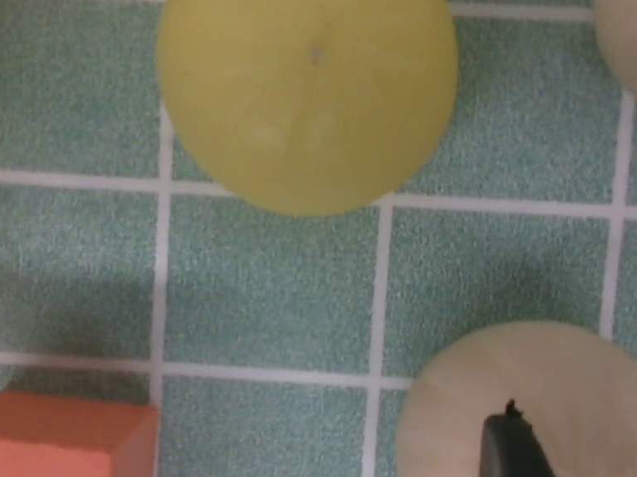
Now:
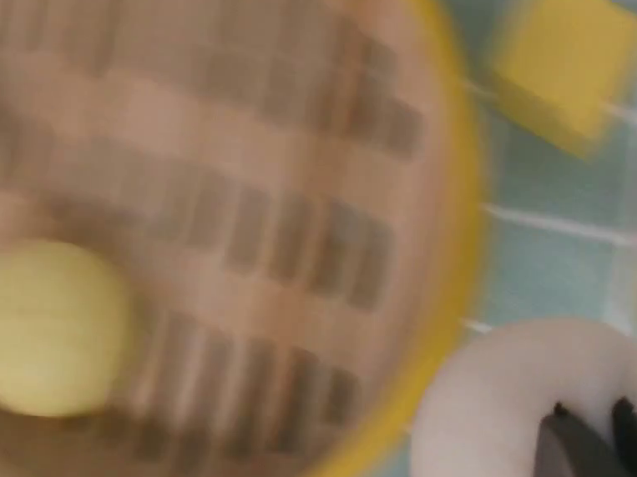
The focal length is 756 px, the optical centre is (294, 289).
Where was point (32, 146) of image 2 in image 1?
out of view
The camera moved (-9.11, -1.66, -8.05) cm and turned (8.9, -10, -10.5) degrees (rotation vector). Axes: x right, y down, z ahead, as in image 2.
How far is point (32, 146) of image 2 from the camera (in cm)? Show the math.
In image 1: out of view, so can't triangulate
Depth ≈ 26.5 cm
